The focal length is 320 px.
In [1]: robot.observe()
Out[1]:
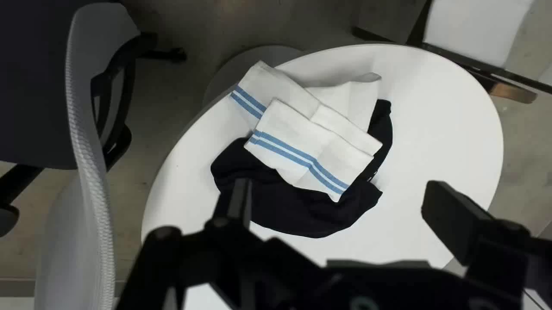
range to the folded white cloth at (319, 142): 566 mm
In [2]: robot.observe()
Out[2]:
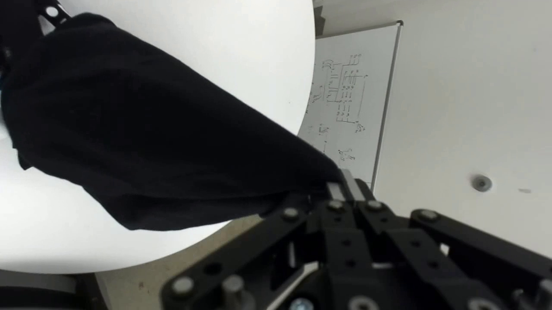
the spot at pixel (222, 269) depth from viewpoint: 91 mm
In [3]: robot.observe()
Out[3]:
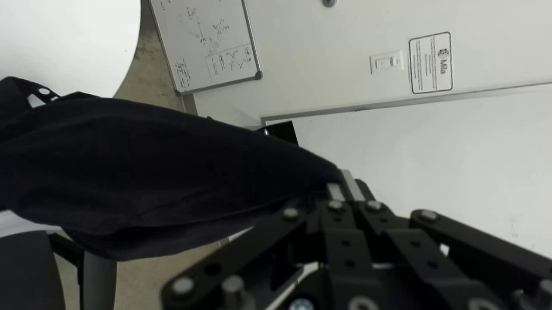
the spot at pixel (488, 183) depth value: 1219 mm
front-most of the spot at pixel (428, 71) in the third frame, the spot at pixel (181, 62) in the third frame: The spot at pixel (428, 71) in the third frame
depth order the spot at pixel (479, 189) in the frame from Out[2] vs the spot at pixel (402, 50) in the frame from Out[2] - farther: The spot at pixel (402, 50) in the frame from Out[2]
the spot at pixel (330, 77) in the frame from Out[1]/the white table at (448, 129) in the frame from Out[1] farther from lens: The white table at (448, 129) in the frame from Out[1]
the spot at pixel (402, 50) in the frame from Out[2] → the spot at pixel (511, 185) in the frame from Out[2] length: 715 mm
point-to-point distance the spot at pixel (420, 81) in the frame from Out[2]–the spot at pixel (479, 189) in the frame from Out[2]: 500 mm
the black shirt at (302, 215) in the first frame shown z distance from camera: 630 mm
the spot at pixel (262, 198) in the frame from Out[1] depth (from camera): 620 mm
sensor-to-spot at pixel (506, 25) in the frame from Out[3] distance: 1033 mm
